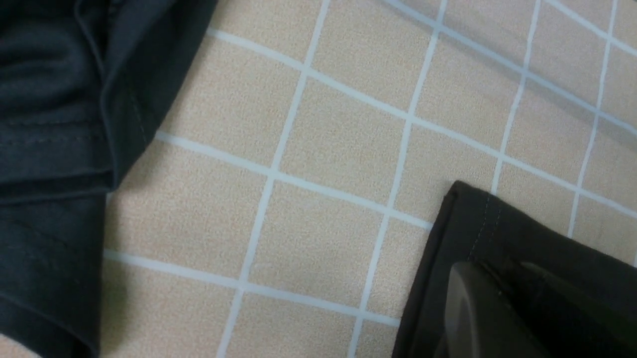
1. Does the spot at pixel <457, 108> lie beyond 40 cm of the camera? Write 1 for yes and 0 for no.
0
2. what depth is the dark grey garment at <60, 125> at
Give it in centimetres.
13
